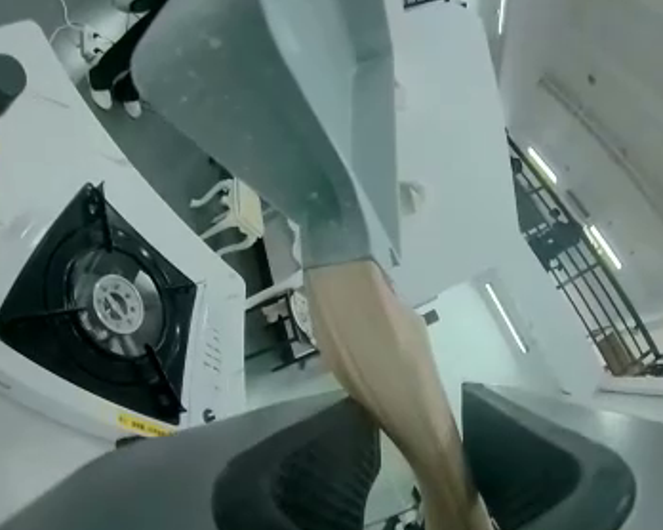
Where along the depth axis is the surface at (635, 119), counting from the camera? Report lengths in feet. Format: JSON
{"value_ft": 9.7}
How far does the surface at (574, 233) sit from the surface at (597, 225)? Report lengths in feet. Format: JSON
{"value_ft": 11.5}
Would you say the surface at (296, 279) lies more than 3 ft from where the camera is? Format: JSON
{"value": true}
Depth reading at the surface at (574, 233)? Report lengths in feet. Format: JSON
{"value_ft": 10.6}
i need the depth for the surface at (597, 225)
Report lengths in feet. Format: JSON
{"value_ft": 16.7}
